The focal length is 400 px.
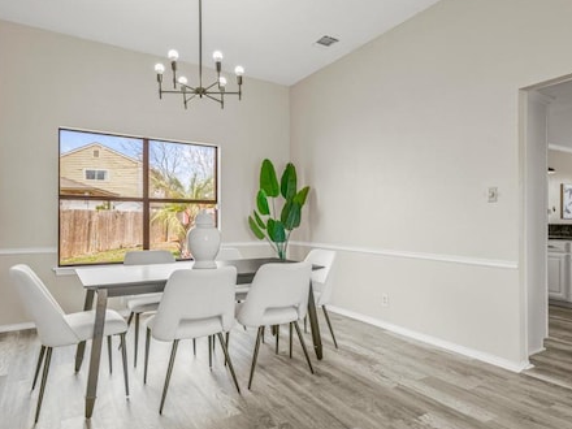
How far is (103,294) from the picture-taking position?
7.78 ft

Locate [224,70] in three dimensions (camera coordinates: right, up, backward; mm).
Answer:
(-818, 1906, -5269)

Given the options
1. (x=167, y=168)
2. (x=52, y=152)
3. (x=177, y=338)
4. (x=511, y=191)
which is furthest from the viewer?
(x=167, y=168)

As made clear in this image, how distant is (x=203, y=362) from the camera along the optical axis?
323 centimetres

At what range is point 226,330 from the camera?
103 inches

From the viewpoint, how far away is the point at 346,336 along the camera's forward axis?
12.8ft

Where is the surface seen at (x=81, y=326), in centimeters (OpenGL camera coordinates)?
(-127, -70, -250)

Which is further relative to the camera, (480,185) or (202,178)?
(202,178)

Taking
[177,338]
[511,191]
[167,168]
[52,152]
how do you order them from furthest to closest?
[167,168], [52,152], [511,191], [177,338]

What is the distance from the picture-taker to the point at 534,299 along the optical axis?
3361 mm

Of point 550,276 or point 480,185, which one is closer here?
point 480,185

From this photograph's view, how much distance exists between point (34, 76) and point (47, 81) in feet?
0.39

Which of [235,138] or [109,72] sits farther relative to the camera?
[235,138]

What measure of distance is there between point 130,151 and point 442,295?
3.77 metres

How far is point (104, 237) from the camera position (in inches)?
182

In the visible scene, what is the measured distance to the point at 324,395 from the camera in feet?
8.63

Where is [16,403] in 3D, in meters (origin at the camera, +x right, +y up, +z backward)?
(-1.67, -1.17, -2.52)

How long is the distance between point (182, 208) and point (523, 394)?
4.02m

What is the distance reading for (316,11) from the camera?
12.5 feet

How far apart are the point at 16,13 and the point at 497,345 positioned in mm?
5275

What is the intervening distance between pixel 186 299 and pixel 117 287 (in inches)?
16.9

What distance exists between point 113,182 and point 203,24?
206cm

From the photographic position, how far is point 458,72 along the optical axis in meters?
3.47
